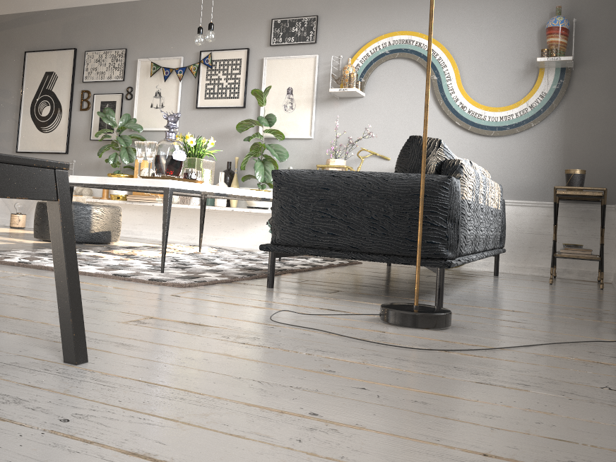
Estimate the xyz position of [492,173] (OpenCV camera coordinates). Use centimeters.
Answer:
(154, -48, 525)

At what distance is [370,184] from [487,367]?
1285 millimetres

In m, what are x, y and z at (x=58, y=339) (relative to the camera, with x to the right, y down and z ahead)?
(-0.66, 0.29, 1.67)

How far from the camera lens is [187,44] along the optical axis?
6460mm

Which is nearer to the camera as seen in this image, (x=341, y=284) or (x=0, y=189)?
(x=0, y=189)

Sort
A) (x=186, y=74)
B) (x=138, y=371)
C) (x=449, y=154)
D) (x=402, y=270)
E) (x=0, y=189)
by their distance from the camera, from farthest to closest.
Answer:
1. (x=186, y=74)
2. (x=402, y=270)
3. (x=449, y=154)
4. (x=138, y=371)
5. (x=0, y=189)

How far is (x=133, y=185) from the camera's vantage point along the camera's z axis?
3.37 m

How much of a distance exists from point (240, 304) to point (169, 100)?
4.51m

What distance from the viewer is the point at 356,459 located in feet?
3.29

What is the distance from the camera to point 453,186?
108 inches

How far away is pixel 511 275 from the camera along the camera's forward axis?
500 cm

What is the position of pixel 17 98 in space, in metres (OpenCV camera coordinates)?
(-3.55, -1.61, 7.43)

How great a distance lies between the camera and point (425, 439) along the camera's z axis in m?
1.11

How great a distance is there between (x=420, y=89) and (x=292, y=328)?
12.8 ft

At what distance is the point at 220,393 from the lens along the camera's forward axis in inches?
50.6

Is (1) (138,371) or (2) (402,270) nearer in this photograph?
(1) (138,371)

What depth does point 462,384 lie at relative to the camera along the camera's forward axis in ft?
4.92

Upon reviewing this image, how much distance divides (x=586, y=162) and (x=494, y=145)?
0.71 metres

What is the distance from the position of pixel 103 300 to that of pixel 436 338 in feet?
4.02

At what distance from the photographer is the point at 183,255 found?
4.51 m

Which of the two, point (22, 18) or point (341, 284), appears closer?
point (341, 284)

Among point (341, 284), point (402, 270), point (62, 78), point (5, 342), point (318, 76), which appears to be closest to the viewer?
point (5, 342)

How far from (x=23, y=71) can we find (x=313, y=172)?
5.82m
